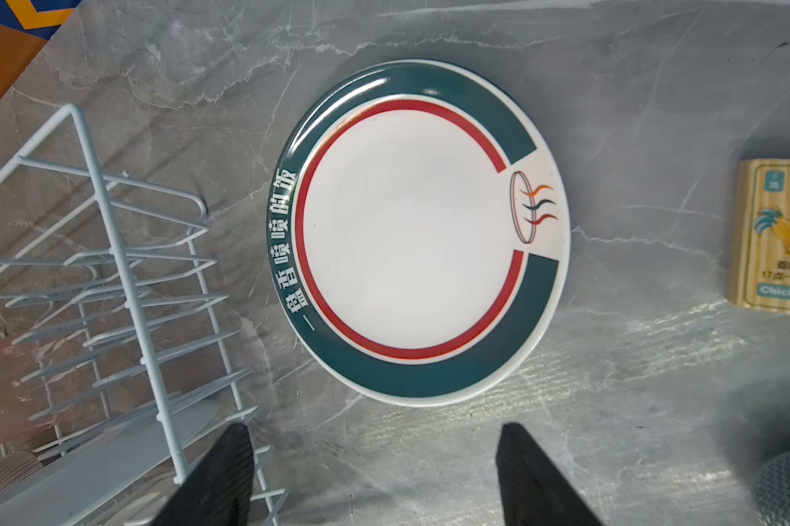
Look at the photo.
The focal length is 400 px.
Getting the plate at (x=421, y=231) to the chicken card means moving it which way on screen, right or left? Answer in JSON. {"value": "right"}
Would moving the gripper ahead by 11 cm leave its fingertips short of the chicken card? Answer in JSON. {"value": false}
